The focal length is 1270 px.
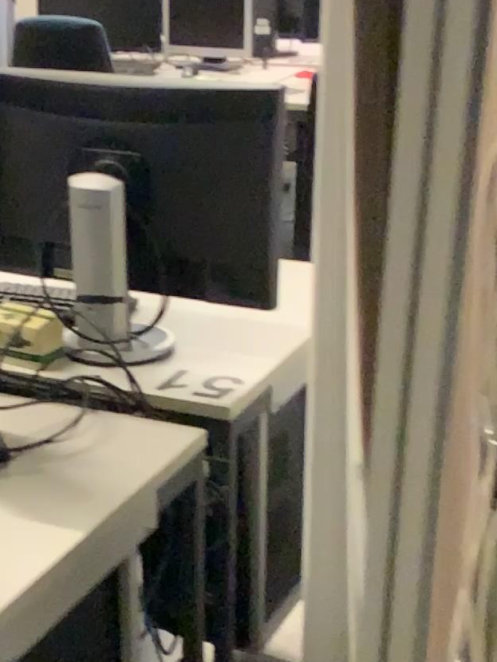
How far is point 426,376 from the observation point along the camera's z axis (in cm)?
101

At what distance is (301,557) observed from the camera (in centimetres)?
191

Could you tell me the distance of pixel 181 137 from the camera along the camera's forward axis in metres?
2.04

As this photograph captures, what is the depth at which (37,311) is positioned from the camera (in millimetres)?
2183

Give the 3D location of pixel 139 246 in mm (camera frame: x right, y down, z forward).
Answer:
(-182, -142, 2123)

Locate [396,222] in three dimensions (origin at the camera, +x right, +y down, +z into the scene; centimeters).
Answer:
(11, -8, 100)

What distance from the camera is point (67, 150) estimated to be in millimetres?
2119

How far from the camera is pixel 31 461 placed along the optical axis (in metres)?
1.74

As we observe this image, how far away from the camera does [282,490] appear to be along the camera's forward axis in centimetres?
227

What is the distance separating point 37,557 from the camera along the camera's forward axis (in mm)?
1491

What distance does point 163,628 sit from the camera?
6.41ft

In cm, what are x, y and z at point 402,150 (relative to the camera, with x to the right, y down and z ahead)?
(11, -13, 98)
